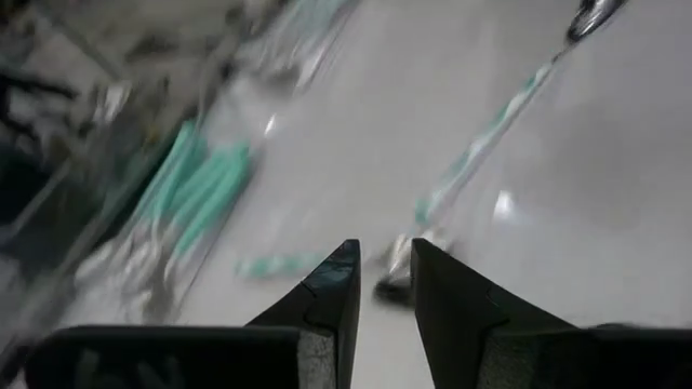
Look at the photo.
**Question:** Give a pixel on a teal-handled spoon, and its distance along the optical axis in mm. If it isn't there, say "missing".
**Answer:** (476, 146), 279 mm

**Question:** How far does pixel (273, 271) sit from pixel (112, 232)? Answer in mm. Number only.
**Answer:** 226

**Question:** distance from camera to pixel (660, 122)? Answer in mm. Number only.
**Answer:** 231

